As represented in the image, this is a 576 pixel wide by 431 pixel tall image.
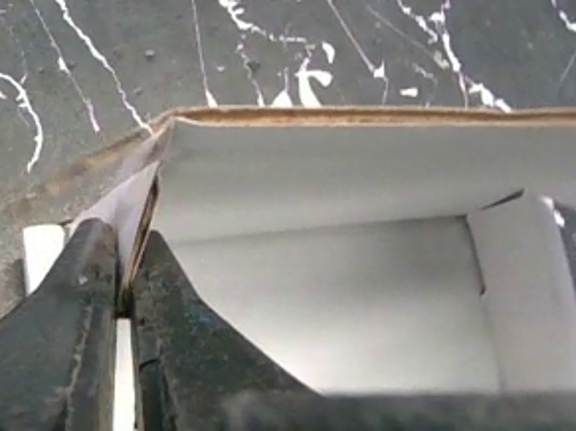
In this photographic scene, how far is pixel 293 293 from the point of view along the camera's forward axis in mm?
226

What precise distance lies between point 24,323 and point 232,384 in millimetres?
29

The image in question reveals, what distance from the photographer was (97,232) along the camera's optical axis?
0.139 m

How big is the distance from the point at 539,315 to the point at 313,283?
0.059 meters

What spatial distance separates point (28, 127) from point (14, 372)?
14.7cm

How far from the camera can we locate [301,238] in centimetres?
22.8

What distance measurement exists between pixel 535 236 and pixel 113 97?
0.117 m

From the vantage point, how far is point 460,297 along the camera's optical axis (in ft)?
0.803

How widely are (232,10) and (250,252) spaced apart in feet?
0.235

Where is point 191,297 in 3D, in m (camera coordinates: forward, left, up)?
(0.110, 0.013, -0.010)

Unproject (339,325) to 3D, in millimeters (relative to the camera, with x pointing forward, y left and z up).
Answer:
(229, -12, -28)

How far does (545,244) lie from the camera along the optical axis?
238 mm

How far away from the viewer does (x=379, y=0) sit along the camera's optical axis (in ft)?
0.855

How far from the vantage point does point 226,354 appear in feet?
0.302

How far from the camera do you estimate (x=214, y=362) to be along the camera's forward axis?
0.293 ft

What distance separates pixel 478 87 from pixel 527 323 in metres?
0.071

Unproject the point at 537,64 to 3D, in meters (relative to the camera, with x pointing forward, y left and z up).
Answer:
(0.274, -0.075, 0.047)

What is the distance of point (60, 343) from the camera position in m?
0.091
